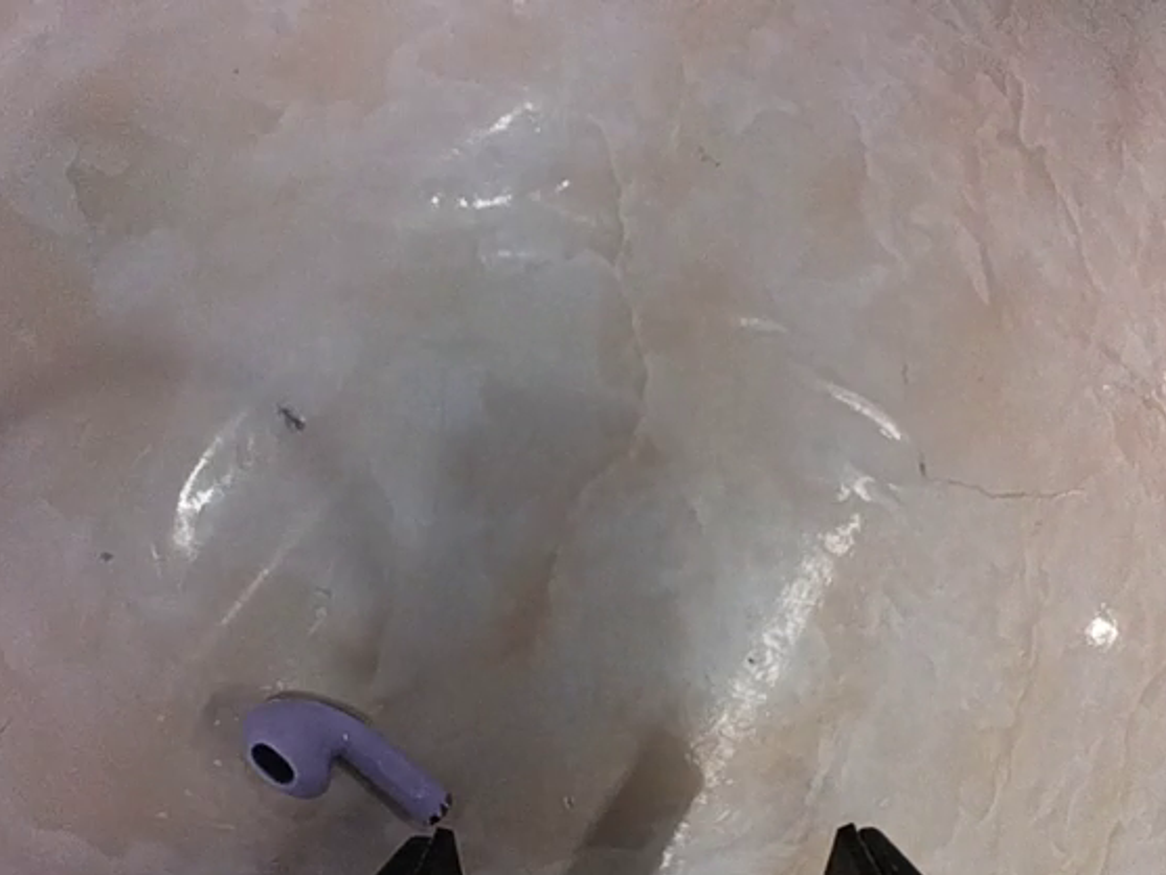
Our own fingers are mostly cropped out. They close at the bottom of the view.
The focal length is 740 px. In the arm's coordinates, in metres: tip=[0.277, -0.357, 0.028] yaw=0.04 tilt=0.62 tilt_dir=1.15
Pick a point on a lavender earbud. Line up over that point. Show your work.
Lavender earbud: pixel (294, 733)
Spot straight below the gripper: (604, 824)
Offset right in the image ≈ -0.047 m
Offset up in the image ≈ 0.020 m
Image right, in the arm's axes = (cos(yaw), sin(yaw)) = (cos(0.04), sin(0.04)) = (0.999, 0.040)
Image up, in the arm's axes = (-sin(yaw), cos(yaw)) = (-0.040, 0.999)
Move = offset right × image right + offset up × image up = -0.047 × (0.999, 0.040) + 0.020 × (-0.040, 0.999) = (-0.048, 0.018) m
Goal = tip + move = (0.277, -0.357) + (-0.048, 0.018) = (0.229, -0.339) m
Distance to move = √((-0.048)² + 0.018²) = 0.051 m
Already lined up (within 0.02 m)? 0.051 ≥ 0.02, so no
